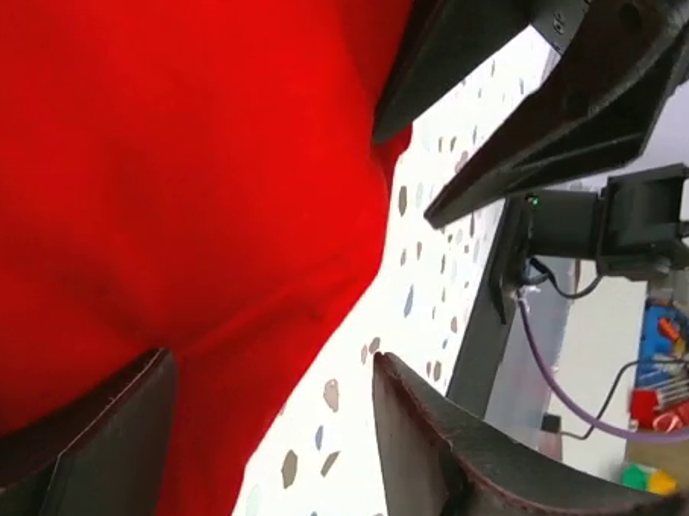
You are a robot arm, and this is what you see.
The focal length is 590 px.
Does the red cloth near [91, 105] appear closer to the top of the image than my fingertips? Yes
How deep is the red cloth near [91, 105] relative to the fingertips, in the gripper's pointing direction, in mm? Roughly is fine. 27 millimetres
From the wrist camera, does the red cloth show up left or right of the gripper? Left
